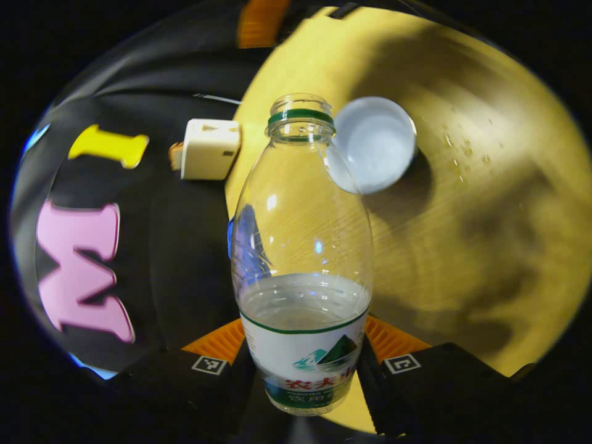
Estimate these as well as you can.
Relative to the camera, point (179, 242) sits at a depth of 45.2 centimeters.
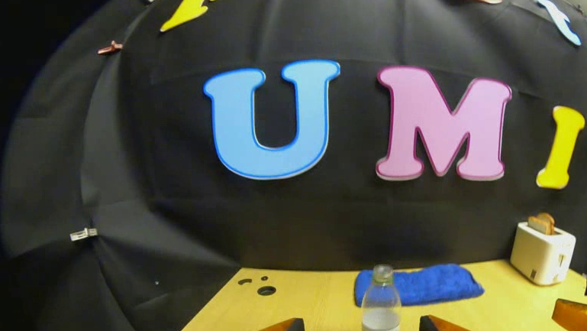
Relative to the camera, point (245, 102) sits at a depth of 59.2 centimeters.
